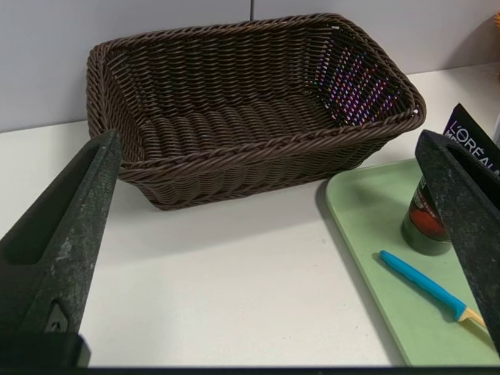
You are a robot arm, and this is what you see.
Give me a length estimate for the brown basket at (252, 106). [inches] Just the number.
11.6
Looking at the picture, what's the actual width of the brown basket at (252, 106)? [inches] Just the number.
7.4
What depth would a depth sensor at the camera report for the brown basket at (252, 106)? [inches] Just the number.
19.3
